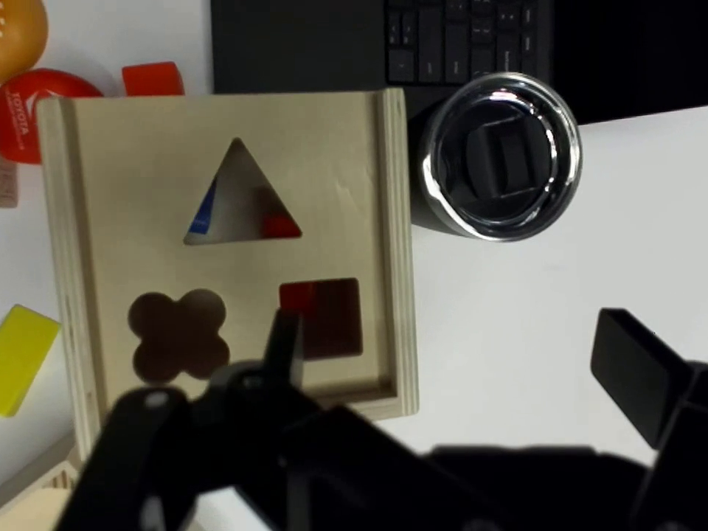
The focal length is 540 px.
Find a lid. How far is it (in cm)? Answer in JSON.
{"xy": [499, 161], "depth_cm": 23.7}
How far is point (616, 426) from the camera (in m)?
0.422
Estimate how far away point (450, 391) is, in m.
0.391
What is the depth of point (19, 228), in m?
0.322
